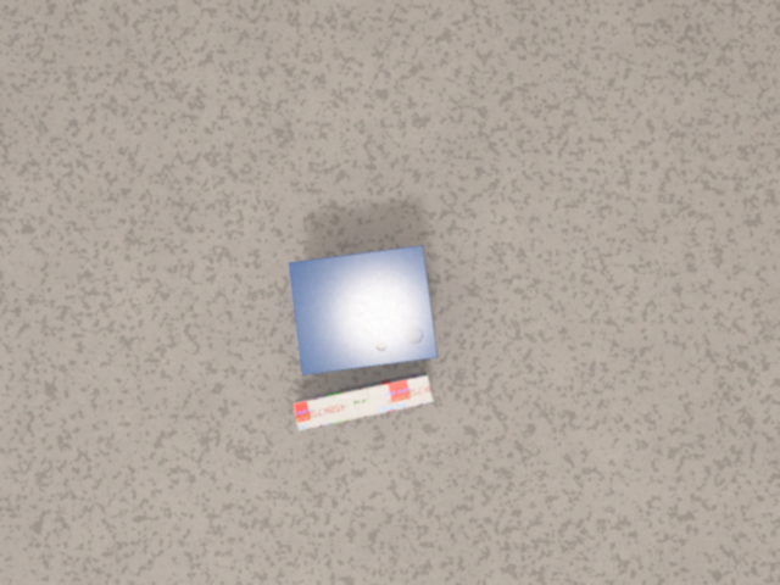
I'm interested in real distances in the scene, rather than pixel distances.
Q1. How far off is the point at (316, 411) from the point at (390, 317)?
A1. approximately 9.5 centimeters

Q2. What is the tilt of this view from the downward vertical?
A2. approximately 3°

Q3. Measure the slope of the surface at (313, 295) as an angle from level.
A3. approximately 0°

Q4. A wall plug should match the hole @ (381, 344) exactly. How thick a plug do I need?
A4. approximately 0.7 centimeters

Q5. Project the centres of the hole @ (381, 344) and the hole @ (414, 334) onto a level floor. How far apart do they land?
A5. approximately 2.1 centimeters

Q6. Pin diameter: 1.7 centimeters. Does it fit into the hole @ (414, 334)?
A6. no

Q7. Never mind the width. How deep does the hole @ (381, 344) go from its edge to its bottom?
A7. approximately 1.2 centimeters

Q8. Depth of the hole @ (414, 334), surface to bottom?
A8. approximately 0.5 centimeters

